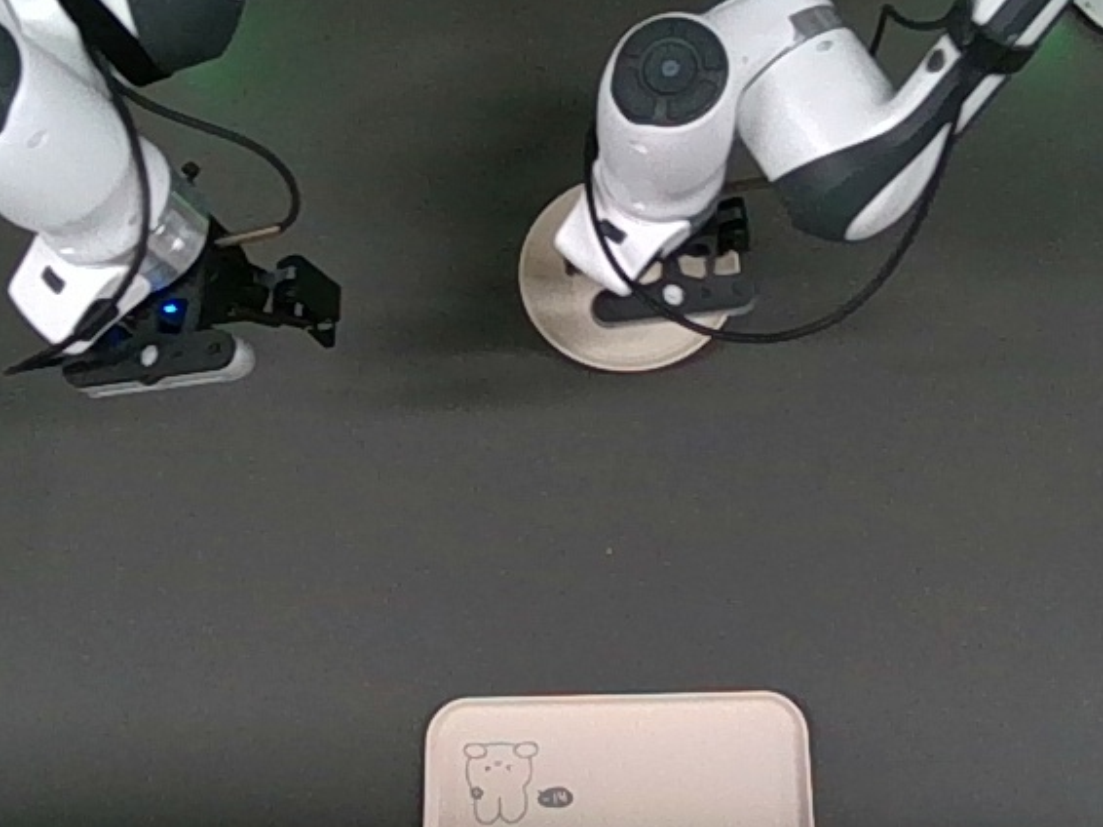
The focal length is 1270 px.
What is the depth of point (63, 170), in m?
0.671
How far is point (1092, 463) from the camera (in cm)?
108.3
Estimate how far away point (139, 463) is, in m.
1.123
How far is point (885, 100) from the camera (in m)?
0.763
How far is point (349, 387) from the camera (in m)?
1.138
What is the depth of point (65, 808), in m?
1.016
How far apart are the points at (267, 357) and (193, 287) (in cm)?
35.0
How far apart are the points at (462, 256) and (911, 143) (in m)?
0.533
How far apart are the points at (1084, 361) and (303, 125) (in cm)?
76.2
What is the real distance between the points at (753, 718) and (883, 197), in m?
0.452
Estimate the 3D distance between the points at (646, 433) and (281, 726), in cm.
39.0
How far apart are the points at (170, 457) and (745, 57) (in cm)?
64.2
